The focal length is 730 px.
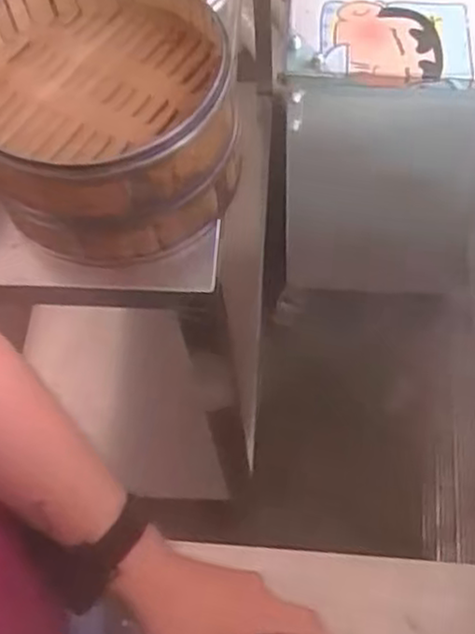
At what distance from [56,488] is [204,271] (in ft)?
0.717

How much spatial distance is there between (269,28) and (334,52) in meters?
1.245

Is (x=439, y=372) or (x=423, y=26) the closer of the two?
(x=423, y=26)

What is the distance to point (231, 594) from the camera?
1.798 ft

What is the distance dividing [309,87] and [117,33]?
1.315 ft

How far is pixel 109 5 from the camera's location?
65.2cm

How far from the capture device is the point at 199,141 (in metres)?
0.547

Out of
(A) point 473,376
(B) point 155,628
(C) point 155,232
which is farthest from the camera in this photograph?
(A) point 473,376

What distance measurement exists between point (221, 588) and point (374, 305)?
3.320ft

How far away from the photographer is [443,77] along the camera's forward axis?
0.928 meters

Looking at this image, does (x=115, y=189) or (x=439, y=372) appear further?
(x=439, y=372)

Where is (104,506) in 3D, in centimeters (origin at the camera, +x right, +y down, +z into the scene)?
(-9.2, 13.1, 51.9)

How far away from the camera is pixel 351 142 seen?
111.2cm

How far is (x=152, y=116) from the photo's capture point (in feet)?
1.904

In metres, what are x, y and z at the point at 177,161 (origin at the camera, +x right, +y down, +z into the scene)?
(-0.044, -0.116, 0.543)

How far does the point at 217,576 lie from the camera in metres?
0.557

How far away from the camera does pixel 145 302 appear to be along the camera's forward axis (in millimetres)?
652

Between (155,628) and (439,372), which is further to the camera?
(439,372)

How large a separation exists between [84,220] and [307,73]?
500 mm

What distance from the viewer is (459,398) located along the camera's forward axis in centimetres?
141.9

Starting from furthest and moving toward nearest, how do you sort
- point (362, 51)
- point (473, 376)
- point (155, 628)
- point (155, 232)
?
point (473, 376), point (362, 51), point (155, 232), point (155, 628)

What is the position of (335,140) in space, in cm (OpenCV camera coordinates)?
(15.4, -27.7, 113.9)

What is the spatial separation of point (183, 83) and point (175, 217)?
108 mm
